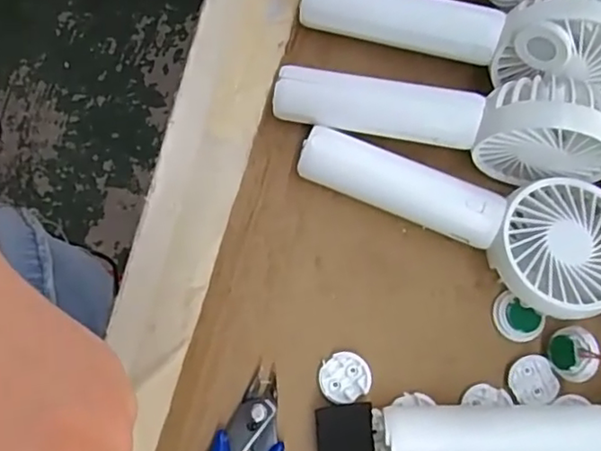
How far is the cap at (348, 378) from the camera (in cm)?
27.0
